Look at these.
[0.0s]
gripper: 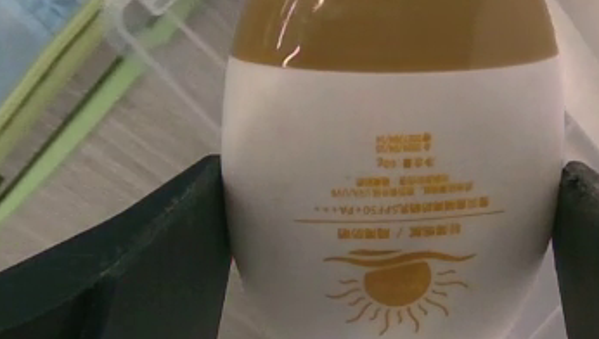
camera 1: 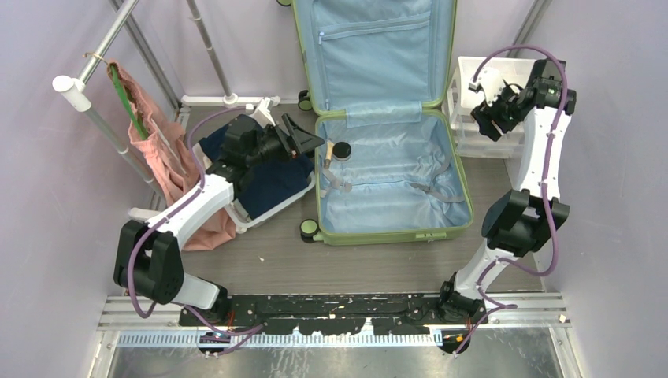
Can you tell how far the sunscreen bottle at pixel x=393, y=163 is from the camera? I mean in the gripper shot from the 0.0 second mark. ~117 millimetres.
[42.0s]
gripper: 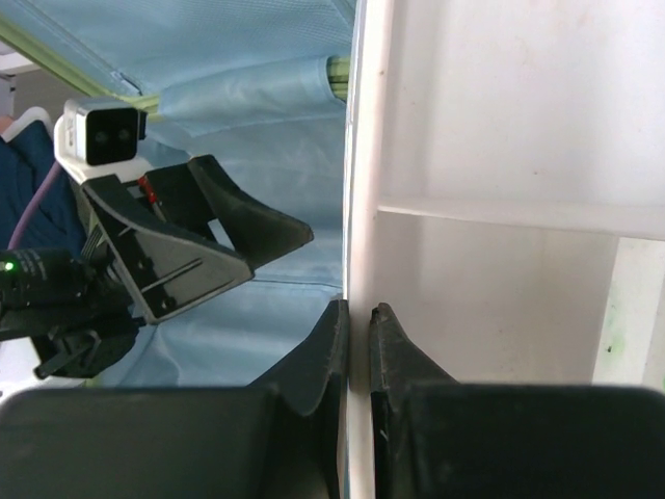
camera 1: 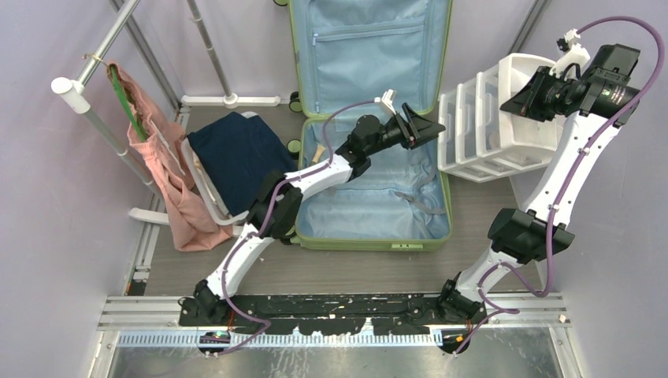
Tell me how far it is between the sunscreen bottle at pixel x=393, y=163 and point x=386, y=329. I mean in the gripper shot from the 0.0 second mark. ~30 millimetres.
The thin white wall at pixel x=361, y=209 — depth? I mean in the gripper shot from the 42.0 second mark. ~135 millimetres.
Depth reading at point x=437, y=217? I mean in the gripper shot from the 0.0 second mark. ~120 millimetres.
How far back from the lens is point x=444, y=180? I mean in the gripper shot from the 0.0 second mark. ~119 millimetres.
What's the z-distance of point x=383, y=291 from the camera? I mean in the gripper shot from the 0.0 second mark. ~125 millimetres.
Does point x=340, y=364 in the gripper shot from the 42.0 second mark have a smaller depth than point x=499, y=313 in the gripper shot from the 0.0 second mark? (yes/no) Yes.
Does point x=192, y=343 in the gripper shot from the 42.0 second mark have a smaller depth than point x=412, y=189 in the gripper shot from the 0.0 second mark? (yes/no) No.
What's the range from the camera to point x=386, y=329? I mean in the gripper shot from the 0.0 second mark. ~129 millimetres.
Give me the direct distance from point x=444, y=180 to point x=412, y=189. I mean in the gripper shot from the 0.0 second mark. ~5 millimetres.
